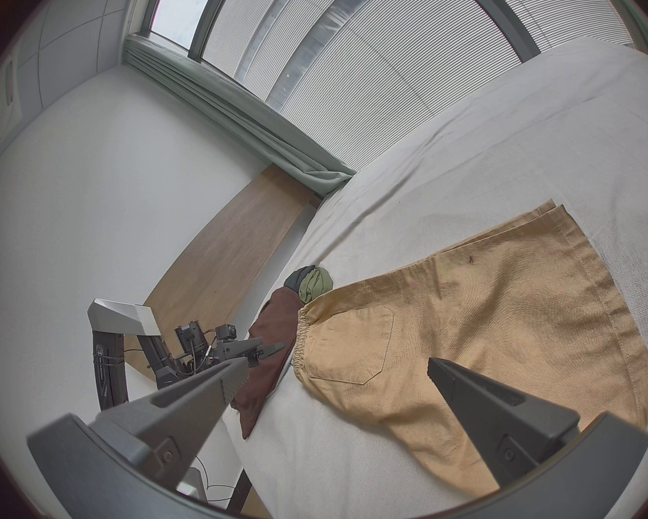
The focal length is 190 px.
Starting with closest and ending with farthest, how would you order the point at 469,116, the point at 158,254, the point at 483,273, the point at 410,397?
the point at 410,397, the point at 483,273, the point at 469,116, the point at 158,254

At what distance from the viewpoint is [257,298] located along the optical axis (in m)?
1.005

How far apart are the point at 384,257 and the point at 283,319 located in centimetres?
32.0

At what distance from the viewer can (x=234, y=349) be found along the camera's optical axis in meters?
0.294

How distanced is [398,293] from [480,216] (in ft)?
0.589

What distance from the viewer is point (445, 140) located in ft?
1.603

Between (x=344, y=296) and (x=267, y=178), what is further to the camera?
(x=267, y=178)

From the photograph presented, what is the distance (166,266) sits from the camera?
0.804m

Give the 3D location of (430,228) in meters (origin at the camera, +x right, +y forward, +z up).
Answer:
(0.197, 0.330, 0.059)

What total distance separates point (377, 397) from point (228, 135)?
168.8 cm

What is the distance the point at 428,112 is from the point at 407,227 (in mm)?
929

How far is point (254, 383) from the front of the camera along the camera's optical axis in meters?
0.428

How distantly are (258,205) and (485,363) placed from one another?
1255mm

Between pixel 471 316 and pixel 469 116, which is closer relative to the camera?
pixel 471 316

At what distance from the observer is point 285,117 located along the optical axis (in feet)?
3.644

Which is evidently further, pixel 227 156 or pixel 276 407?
pixel 227 156

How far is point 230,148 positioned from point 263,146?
0.259 meters

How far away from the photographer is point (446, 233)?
0.289 metres

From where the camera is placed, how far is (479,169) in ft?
0.975

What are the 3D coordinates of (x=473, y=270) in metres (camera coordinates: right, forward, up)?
(0.178, 0.193, -0.013)

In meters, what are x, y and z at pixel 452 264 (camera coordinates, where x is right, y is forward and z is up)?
(0.166, 0.221, -0.006)

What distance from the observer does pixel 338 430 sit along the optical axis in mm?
219

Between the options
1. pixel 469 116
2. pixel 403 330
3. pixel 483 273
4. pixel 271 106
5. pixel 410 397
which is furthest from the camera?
pixel 271 106
